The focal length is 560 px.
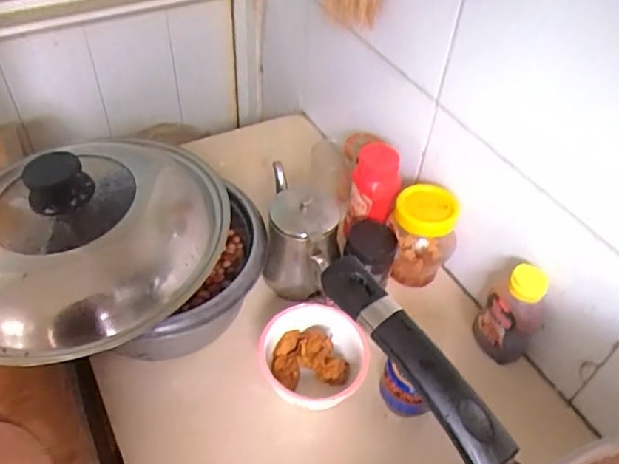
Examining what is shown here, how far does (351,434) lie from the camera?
0.638 metres

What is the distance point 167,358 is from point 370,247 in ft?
0.946

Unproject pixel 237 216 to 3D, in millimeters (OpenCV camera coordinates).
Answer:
(-94, -21, 724)

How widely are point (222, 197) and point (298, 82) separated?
44.5 centimetres

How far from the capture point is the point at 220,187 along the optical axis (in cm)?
71.8

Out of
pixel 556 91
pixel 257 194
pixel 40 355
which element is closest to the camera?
pixel 40 355

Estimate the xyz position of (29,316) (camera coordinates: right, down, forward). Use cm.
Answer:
(-29.7, 9.0, 58.5)

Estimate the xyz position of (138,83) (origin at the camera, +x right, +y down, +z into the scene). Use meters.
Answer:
(-0.356, -0.310, 1.153)

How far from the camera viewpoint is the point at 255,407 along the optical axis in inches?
25.56

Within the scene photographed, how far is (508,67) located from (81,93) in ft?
2.788

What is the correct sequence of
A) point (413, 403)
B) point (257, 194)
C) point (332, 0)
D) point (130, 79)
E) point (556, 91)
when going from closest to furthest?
1. point (413, 403)
2. point (332, 0)
3. point (556, 91)
4. point (257, 194)
5. point (130, 79)

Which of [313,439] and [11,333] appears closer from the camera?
[11,333]

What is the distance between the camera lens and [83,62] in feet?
3.488

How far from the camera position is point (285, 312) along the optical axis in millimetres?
660

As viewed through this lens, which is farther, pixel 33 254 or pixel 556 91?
pixel 556 91

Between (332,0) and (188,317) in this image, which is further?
(332,0)

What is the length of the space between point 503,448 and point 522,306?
299mm

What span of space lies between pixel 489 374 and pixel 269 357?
11.83 inches

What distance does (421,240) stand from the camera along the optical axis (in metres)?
0.706

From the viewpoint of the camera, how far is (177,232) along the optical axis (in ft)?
2.283

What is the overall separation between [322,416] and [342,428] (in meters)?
0.027

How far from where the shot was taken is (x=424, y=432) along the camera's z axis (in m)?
0.642

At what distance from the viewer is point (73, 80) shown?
43.43 inches
